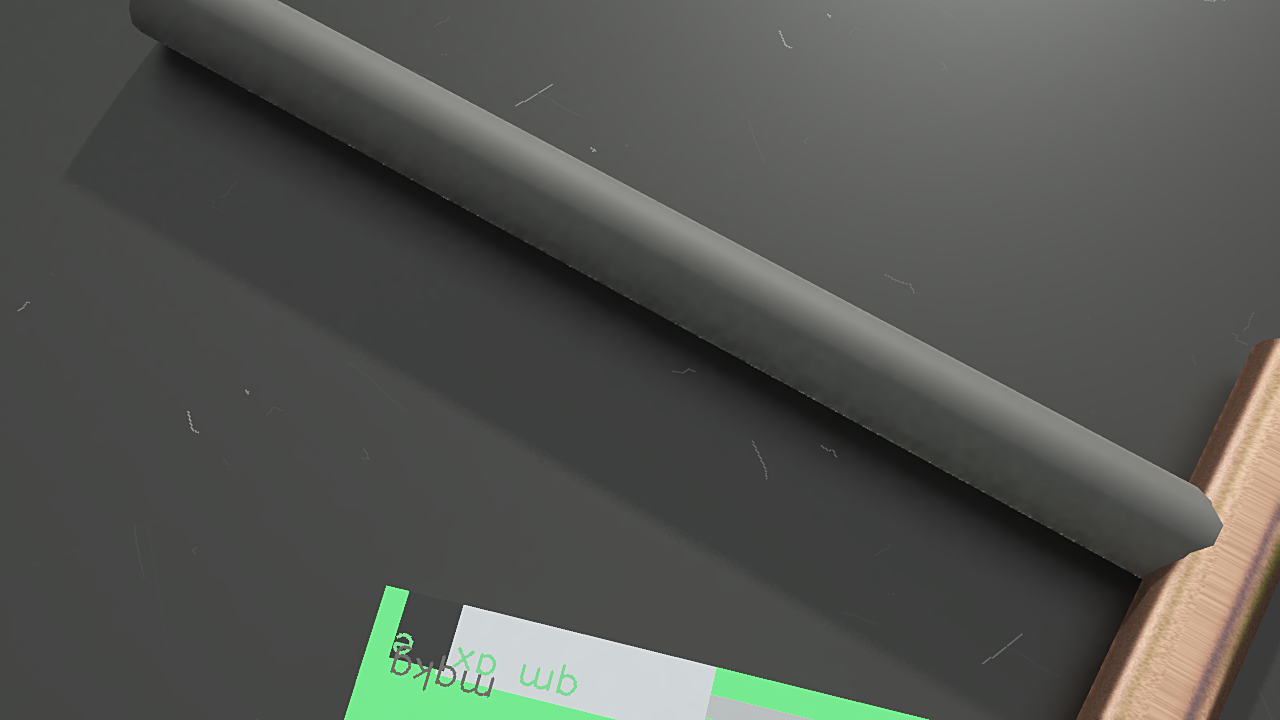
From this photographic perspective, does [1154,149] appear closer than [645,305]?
No

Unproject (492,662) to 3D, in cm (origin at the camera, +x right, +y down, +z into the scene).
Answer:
(-3.3, 6.8, 32.6)

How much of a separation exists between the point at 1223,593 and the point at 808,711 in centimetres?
9.5

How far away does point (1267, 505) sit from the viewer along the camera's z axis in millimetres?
330

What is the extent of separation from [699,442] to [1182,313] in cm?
13.0

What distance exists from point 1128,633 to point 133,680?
22.8 cm

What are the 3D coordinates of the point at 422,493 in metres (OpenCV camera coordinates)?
(-0.053, 0.033, 0.357)

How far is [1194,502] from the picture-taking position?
0.33 meters

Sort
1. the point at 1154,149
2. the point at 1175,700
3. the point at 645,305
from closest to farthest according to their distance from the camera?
the point at 1175,700 < the point at 645,305 < the point at 1154,149

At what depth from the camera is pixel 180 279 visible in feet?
1.24

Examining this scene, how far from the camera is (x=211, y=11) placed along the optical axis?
1.250 feet

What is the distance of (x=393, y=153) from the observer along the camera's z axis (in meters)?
0.37

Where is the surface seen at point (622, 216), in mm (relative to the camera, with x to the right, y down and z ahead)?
(-4, -35, 358)

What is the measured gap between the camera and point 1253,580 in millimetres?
325

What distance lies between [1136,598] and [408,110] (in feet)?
0.69

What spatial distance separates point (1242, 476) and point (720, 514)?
0.12 metres

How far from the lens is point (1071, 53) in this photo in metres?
0.41

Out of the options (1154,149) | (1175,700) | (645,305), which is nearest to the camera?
(1175,700)

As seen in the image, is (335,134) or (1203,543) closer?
(1203,543)

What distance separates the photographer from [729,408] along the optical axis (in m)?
0.37

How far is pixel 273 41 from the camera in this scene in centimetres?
37.7

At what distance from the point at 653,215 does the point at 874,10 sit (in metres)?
0.10

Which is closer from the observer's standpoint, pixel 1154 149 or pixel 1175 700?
pixel 1175 700
